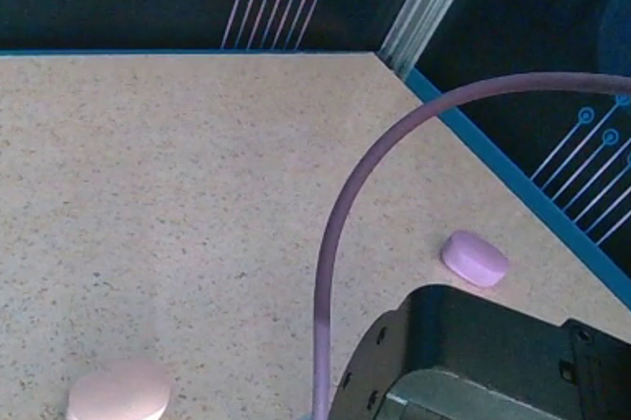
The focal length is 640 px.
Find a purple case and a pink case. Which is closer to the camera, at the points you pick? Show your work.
Purple case: at (474, 258), depth ≈ 56.4 cm
Pink case: at (119, 401), depth ≈ 35.1 cm
Compare the depths: 35.1 < 56.4
Answer: pink case
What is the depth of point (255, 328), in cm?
45.3
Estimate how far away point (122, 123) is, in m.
0.553
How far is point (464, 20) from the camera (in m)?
0.804
